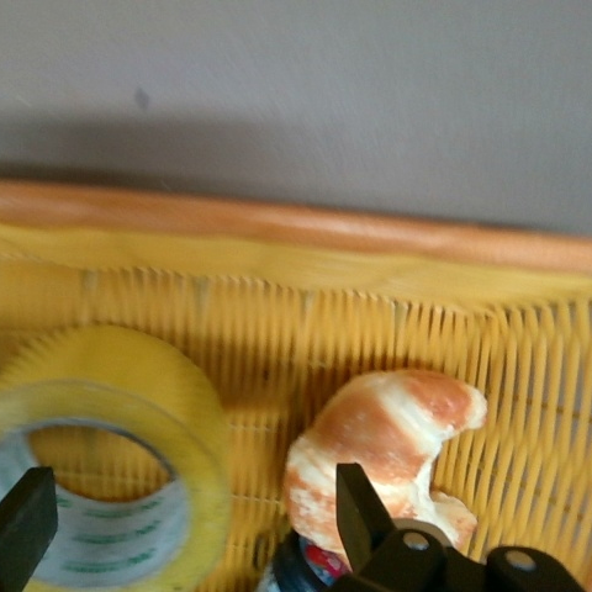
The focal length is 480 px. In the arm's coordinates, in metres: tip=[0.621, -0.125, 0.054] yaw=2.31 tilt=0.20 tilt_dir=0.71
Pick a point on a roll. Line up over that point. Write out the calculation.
Roll: at (84, 397)
Where the gripper would land: (198, 456)
Gap right in the image ~ -0.039 m
Gap up in the image ~ 0.024 m
Image right, in the arm's axes = (cos(yaw), sin(yaw)) = (cos(2.31), sin(2.31)) = (-0.674, 0.739)
Image up, in the arm's axes = (-sin(yaw), cos(yaw)) = (-0.739, -0.674)
Move = gap right * image right + gap up * image up = -0.039 * (-0.674, 0.739) + 0.024 * (-0.739, -0.674) = (0.009, -0.045) m
New position = tip + move = (0.621, -0.125) + (0.009, -0.045) = (0.630, -0.170) m
Distance to move = sqrt(0.009**2 + (-0.045)**2) = 0.046 m
Lined up before moving (within 0.02 m)? 0.046 >= 0.02, so no
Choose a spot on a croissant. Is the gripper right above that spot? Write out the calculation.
Croissant: at (380, 438)
Where the gripper would land: (198, 456)
Gap right in the image ~ 0.069 m
Gap up in the image ~ 0.000 m
Image right, in the arm's axes = (cos(yaw), sin(yaw)) = (cos(2.31), sin(2.31)) = (-0.674, 0.739)
Image up, in the arm's axes = (-sin(yaw), cos(yaw)) = (-0.739, -0.674)
Move = gap right * image right + gap up * image up = 0.069 * (-0.674, 0.739) + 0.000 * (-0.739, -0.674) = (-0.047, 0.051) m
New position = tip + move = (0.621, -0.125) + (-0.047, 0.051) = (0.574, -0.074) m
Distance to move = sqrt((-0.047)**2 + 0.051**2) = 0.069 m
Lined up (within 0.02 m)? 0.069 >= 0.02, so no
